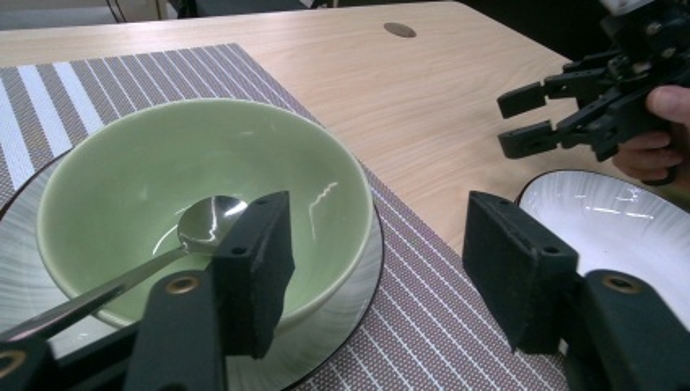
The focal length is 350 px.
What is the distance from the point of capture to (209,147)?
7.35 inches

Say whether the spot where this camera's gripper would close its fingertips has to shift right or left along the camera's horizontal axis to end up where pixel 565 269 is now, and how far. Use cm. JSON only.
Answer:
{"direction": "right", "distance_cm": 3.3}

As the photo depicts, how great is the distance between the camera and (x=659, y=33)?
22.2cm

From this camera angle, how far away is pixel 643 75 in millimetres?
242

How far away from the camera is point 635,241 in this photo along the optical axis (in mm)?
262

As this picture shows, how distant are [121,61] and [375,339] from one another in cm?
31.8

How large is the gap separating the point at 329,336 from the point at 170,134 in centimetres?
12.4

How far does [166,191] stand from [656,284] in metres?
0.32

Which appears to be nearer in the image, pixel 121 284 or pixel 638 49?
pixel 121 284

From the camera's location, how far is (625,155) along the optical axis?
11.57 inches

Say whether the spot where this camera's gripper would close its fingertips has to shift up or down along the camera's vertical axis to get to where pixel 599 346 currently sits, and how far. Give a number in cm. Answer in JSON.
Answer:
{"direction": "down", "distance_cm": 1.8}

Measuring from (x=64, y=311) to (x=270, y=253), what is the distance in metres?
0.06

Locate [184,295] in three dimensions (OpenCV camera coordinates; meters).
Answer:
(-0.029, 0.018, 0.064)

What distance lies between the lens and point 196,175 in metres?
0.19

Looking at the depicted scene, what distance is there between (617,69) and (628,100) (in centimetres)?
4.0

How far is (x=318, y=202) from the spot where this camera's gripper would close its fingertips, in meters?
0.08

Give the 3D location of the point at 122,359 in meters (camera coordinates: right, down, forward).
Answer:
(-0.040, 0.030, 0.063)

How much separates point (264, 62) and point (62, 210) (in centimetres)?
27.7

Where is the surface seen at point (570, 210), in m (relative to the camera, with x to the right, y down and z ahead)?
(0.171, 0.013, 0.265)

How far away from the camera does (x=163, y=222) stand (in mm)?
183

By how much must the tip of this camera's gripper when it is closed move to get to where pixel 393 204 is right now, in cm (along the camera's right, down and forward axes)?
(2.5, 0.1, 14.6)

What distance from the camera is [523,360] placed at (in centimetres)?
19.5

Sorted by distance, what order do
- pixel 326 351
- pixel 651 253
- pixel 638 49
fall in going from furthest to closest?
pixel 651 253 → pixel 638 49 → pixel 326 351

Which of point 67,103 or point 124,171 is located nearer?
point 124,171

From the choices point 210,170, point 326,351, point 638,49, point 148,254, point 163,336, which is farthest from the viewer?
point 638,49

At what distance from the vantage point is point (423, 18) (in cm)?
56.2
